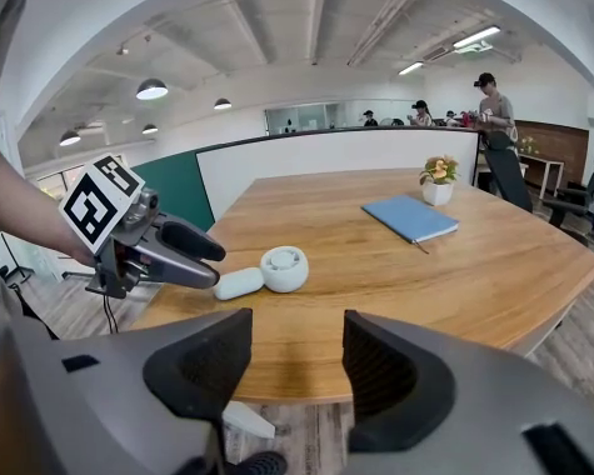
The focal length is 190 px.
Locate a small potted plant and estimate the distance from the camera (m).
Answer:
(439,181), 0.446 m

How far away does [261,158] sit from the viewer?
39.49 inches

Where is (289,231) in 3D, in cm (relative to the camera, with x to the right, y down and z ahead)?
(-1.8, -1.3, 45.2)

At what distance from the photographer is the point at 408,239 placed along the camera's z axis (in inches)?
13.85

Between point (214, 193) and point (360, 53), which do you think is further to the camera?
point (360, 53)

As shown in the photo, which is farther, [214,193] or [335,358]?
[214,193]

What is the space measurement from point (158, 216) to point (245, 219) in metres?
0.325

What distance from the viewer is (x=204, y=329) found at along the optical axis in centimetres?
6.8

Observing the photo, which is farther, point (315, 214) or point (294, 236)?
point (315, 214)

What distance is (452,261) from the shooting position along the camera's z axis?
0.282 meters

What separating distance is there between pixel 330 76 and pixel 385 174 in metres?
5.632

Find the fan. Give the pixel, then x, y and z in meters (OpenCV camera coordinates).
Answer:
(265, 270), at (-0.046, 0.049, 0.275)

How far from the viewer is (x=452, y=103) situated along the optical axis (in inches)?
143.46

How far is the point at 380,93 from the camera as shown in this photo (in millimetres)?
4480

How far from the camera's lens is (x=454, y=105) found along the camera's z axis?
360.2cm

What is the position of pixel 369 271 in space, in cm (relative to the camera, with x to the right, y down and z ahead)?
(11.9, 5.8, 30.1)

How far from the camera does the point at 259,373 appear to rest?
0.600ft

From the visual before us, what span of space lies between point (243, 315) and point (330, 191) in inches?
25.80

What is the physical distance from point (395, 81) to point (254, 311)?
6967mm
